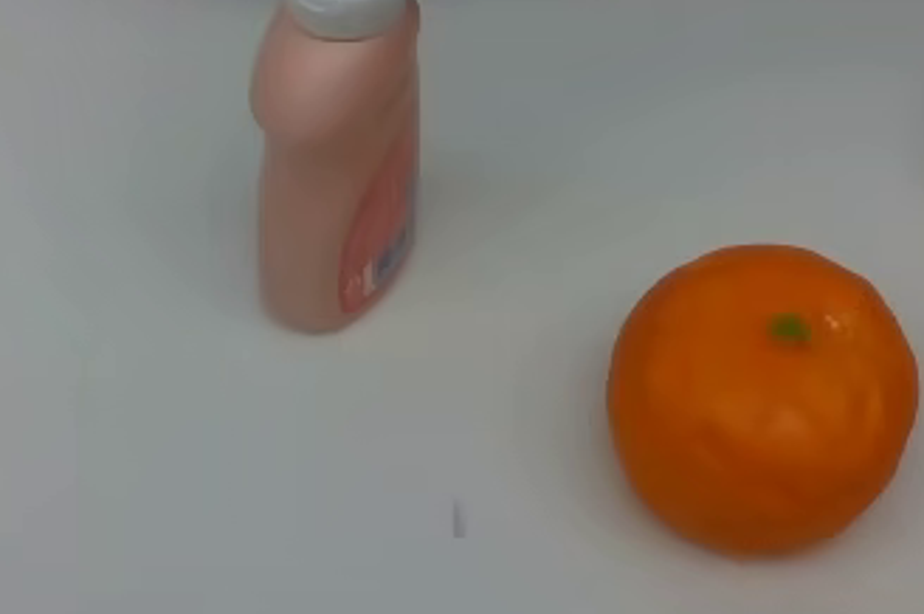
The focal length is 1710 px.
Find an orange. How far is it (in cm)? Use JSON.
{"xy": [762, 370], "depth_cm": 38.5}
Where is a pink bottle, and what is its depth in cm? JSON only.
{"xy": [336, 80], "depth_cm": 38.9}
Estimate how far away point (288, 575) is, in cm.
40.9
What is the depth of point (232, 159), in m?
0.487
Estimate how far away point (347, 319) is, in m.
0.452
